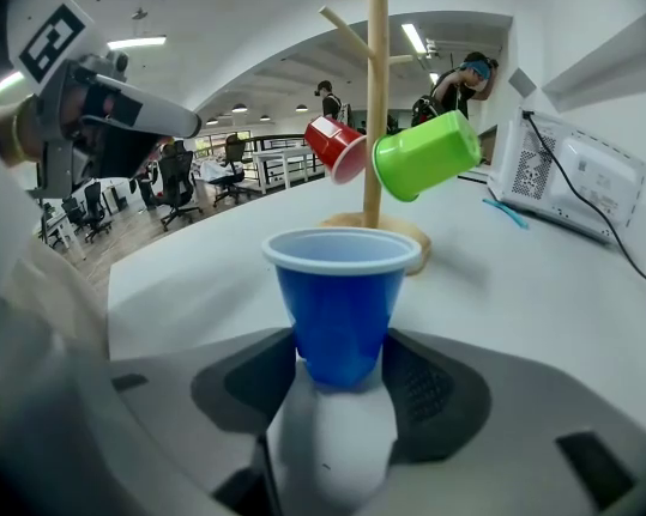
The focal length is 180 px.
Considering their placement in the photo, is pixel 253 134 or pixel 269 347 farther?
pixel 253 134

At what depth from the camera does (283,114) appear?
12.524 ft

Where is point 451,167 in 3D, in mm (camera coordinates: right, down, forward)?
(98, -69, 108)

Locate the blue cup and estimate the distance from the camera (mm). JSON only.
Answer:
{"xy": [344, 307], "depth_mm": 79}

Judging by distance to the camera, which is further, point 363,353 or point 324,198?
point 324,198

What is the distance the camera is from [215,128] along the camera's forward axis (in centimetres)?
384.9

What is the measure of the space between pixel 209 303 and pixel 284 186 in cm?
353.2

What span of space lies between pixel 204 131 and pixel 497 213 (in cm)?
610.7

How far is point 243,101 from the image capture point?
357.5 cm

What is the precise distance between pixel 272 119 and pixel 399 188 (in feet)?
17.74

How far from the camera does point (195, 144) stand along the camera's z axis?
383.5cm

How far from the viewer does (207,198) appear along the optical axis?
3.10 meters

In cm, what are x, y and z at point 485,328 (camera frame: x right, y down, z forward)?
(13.4, 6.4, 11.5)

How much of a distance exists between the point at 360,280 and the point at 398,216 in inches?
10.74

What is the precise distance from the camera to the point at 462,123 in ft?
0.29

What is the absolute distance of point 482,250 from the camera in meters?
0.20

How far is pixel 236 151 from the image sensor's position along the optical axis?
2540 millimetres

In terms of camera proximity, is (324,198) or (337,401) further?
(324,198)
